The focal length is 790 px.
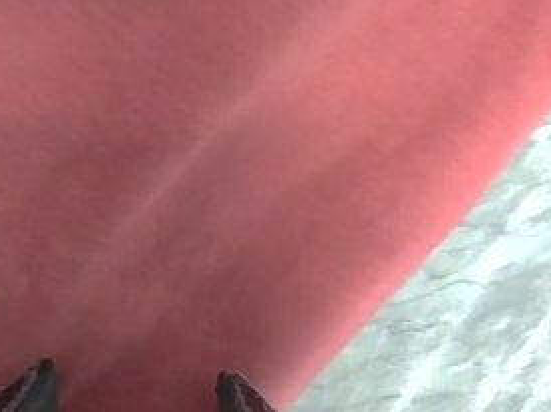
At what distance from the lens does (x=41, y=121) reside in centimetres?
12.4

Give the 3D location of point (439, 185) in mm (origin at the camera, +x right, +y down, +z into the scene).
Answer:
(32, -4, 162)

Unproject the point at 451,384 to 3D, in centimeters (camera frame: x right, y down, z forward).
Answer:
(4.5, 4.7, 20.7)

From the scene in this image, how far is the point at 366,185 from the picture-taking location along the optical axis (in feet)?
0.511

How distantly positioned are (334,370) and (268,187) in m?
0.059

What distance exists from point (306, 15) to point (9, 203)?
0.058 meters

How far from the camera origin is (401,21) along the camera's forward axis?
14.6cm

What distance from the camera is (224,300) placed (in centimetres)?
15.1

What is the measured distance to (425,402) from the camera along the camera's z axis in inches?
8.11

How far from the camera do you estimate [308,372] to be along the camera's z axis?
16.9cm

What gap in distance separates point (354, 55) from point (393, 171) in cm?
2.5

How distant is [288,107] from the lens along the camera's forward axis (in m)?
0.142

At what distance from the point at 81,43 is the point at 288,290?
6.3 centimetres

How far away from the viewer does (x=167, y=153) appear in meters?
0.134

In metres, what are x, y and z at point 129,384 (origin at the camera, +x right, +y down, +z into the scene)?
(-0.028, 0.035, 0.149)

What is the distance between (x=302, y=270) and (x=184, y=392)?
0.112ft

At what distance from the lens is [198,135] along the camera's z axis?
135mm
